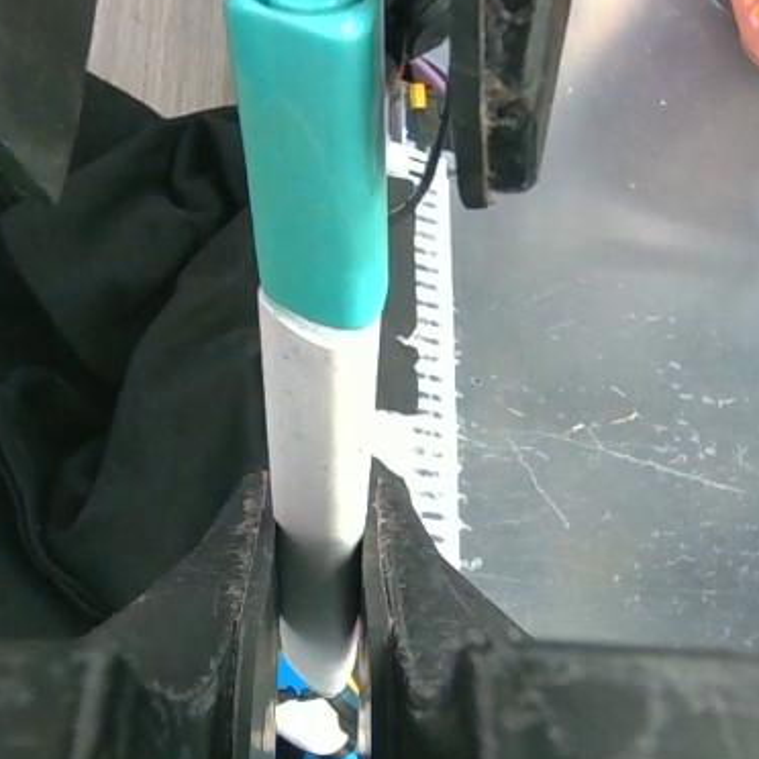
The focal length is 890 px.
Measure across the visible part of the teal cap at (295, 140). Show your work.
Actual size ~ 1.1 cm
Opposite edges: (244, 142), (384, 139)
Apparent size = sqrt((384 - 244)**2 + (142 - 139)**2) = 140 px
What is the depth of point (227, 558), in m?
0.103
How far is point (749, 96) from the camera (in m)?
0.674
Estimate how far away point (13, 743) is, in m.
0.032
